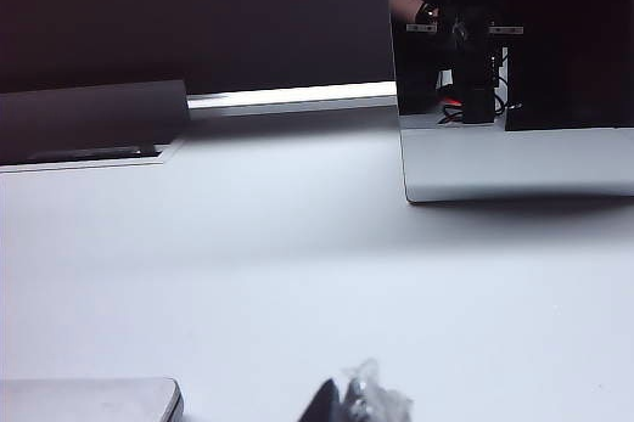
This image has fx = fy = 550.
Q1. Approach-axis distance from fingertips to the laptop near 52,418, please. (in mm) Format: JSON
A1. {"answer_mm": 101}

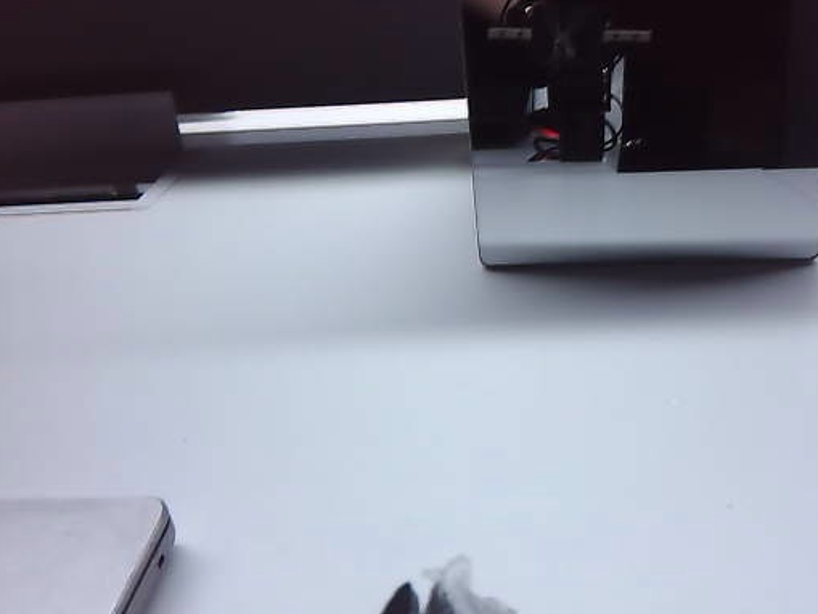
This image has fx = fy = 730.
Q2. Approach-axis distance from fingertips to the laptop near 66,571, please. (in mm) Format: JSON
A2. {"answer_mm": 104}

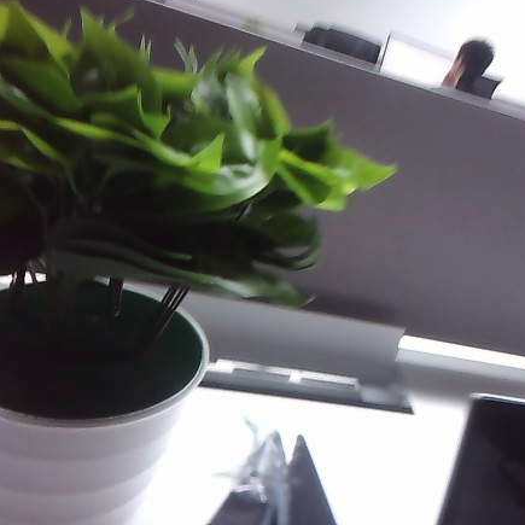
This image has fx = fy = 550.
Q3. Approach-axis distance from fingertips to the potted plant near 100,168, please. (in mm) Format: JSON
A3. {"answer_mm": 162}

